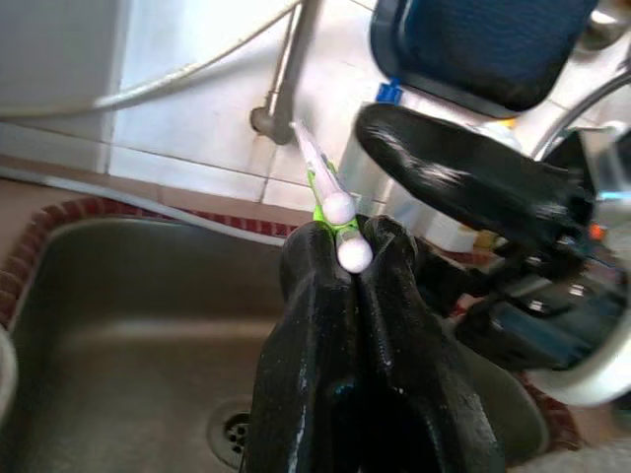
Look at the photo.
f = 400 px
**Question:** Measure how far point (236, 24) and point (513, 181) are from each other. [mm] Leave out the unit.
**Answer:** 416

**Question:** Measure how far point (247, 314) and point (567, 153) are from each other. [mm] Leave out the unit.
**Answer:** 412

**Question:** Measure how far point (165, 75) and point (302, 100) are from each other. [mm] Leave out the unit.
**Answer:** 165

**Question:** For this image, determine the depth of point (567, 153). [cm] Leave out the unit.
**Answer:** 18

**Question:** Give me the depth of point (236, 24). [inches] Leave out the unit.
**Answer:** 17

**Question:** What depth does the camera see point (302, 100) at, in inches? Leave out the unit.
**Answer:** 20

